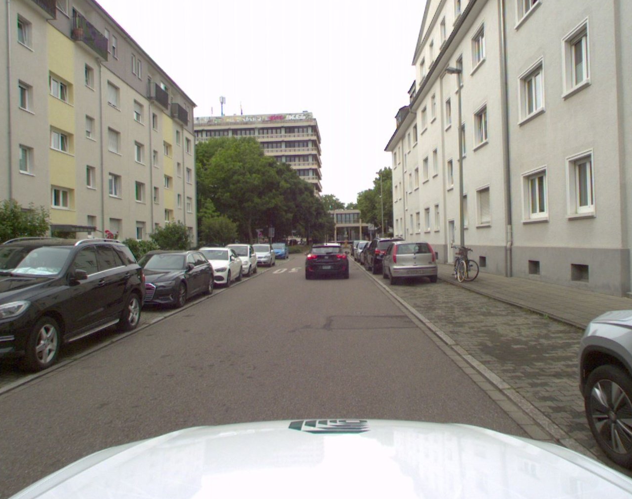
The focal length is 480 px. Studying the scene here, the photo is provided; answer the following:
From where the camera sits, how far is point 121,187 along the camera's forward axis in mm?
30519

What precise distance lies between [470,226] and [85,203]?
19.9 meters

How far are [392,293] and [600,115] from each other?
6.83m

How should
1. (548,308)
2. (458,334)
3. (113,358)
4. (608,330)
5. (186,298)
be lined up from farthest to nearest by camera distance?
1. (186,298)
2. (548,308)
3. (458,334)
4. (113,358)
5. (608,330)

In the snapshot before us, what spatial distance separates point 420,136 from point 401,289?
18.6 metres

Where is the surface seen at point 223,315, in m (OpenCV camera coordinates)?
(-2.05, 1.44, 10.81)

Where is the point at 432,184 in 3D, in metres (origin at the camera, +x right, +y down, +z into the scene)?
(6.78, -3.75, 27.75)

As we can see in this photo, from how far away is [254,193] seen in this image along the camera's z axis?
63.0m

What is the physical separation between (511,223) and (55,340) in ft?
45.5

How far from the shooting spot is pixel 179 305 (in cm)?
1246

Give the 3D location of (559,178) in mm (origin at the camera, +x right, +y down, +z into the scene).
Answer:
(6559, -1872, 12765)

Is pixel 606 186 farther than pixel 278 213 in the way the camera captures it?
No

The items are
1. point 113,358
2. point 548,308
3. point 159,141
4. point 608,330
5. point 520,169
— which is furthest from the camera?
point 159,141

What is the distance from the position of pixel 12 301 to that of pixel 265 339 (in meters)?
3.51

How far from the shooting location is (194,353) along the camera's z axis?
6.99 metres

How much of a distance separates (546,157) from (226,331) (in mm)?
10329

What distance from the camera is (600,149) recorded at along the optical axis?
35.5 feet

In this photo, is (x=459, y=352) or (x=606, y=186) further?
(x=606, y=186)

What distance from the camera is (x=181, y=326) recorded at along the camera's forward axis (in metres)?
9.51

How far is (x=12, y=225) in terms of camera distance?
15177mm

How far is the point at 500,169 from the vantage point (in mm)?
16538

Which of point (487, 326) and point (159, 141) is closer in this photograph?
point (487, 326)

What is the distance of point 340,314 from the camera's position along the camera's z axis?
1015 cm
